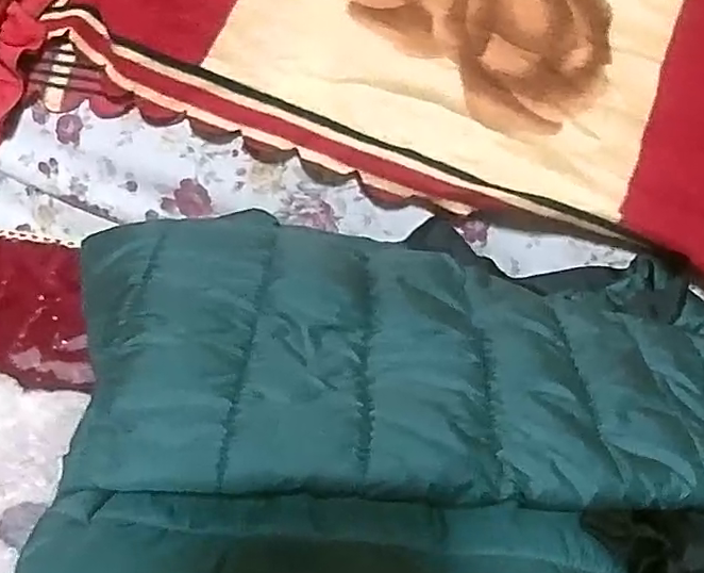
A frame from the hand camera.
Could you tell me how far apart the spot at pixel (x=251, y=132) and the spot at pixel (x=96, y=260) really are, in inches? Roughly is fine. Around 5 in, point to point.
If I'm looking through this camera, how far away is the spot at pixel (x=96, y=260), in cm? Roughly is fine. Looks like 30 cm.
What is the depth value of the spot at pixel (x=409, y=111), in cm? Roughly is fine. Maybe 39 cm.
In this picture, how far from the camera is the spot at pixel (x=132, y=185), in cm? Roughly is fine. It's 39 cm away.
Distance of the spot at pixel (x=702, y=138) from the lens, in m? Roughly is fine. The depth is 0.40 m.
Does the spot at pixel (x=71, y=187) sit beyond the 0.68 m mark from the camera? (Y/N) N.
